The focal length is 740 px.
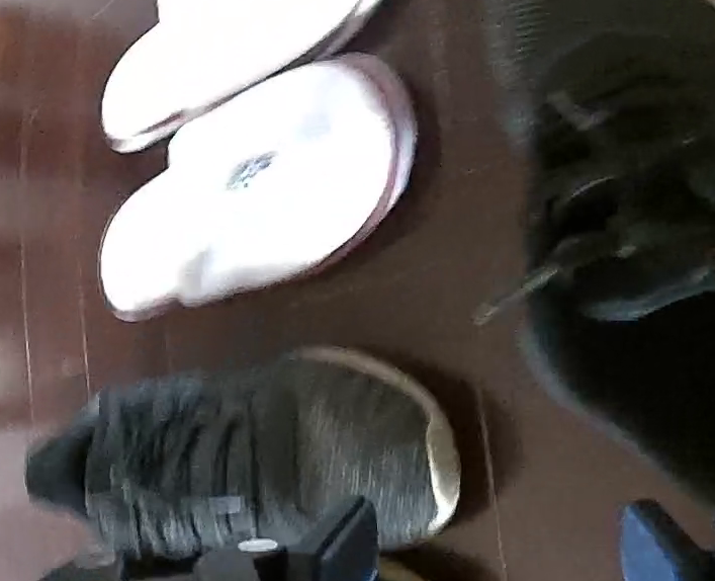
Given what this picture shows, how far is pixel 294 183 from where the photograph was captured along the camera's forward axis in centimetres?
37.9

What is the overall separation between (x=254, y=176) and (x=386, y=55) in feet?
0.306

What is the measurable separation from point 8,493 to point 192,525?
474mm

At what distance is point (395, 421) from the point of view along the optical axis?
32.3 centimetres

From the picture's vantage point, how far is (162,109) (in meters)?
0.485

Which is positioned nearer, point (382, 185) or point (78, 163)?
point (382, 185)

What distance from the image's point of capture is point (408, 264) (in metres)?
0.376

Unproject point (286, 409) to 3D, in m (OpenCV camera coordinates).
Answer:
(-0.034, 0.054, 0.351)

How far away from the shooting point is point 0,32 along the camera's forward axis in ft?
2.550

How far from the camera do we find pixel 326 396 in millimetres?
345

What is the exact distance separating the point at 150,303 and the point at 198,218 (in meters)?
0.090

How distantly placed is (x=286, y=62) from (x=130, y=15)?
0.239 meters

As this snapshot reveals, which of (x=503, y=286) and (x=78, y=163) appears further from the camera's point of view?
(x=78, y=163)

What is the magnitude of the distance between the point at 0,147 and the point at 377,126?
1.812 feet

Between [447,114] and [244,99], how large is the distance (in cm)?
11.9

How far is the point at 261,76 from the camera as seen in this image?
16.56 inches

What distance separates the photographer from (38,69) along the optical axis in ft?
2.246

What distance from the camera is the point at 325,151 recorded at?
14.49 inches

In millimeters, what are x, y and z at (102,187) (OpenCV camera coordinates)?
(-204, -82, 578)

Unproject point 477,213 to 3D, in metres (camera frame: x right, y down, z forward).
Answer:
(0.055, -0.036, 0.350)

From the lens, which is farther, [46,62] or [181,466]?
[46,62]
